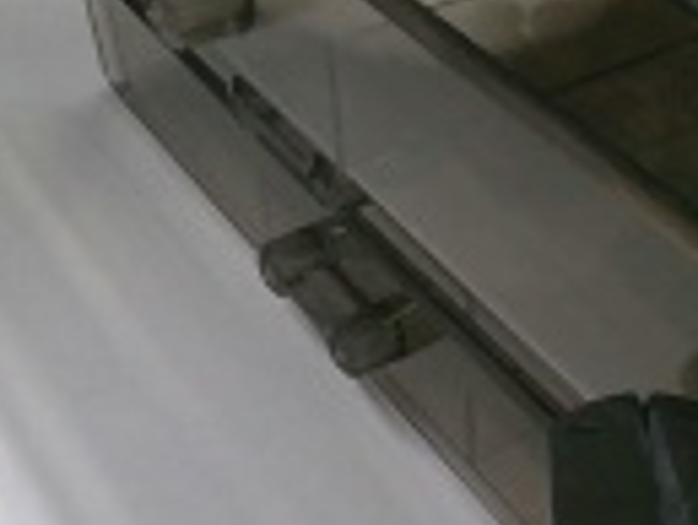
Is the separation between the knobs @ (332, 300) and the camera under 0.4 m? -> yes
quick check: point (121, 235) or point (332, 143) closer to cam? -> point (332, 143)
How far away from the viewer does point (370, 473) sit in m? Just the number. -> 0.206
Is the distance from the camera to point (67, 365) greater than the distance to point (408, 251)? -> yes
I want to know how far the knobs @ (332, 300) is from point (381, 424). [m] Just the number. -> 0.024
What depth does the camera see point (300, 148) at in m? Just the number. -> 0.206
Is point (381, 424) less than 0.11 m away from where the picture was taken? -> no
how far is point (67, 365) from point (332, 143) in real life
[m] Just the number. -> 0.077
